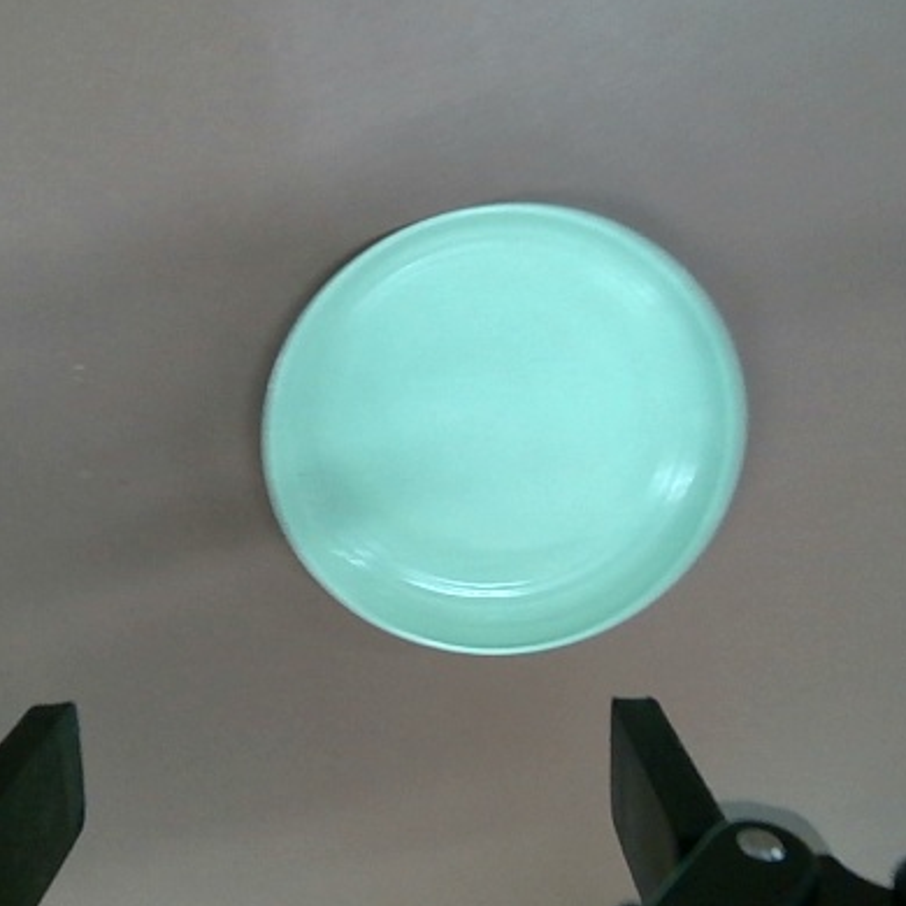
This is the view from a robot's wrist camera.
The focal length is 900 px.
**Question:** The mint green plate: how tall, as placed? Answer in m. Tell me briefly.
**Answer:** It stands 0.022 meters high.

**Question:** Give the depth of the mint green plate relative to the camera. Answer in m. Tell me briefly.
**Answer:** Depth: 0.394 meters.

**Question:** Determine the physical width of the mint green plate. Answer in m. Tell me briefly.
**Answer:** Something like 0.200 meters.

